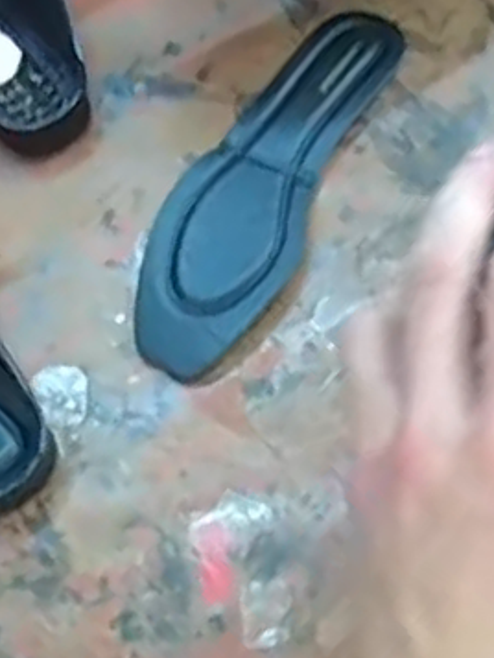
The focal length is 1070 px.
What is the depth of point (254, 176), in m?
0.541
